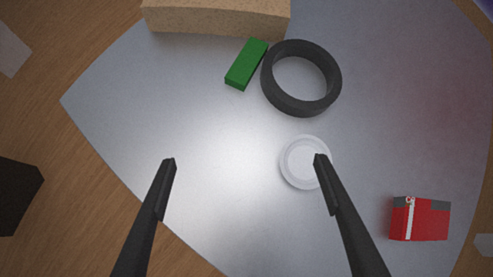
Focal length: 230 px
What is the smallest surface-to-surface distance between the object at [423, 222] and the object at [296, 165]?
about 101 millimeters
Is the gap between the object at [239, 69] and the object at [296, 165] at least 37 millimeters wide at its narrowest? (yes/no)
yes
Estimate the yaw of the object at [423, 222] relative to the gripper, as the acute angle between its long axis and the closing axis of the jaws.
about 13 degrees
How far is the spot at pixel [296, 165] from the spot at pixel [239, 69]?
about 125 millimeters
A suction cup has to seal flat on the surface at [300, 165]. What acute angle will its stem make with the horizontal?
about 90 degrees
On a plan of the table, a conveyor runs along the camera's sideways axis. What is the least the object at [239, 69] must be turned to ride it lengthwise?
about 64 degrees
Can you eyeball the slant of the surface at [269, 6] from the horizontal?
about 0 degrees
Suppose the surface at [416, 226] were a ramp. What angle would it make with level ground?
about 0 degrees
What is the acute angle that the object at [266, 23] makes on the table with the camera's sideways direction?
about 6 degrees
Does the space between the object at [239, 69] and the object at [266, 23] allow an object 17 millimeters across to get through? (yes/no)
no
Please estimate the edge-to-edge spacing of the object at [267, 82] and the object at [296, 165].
about 23 millimeters
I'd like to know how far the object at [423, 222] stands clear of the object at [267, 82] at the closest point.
about 143 millimeters
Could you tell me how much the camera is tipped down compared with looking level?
about 74 degrees
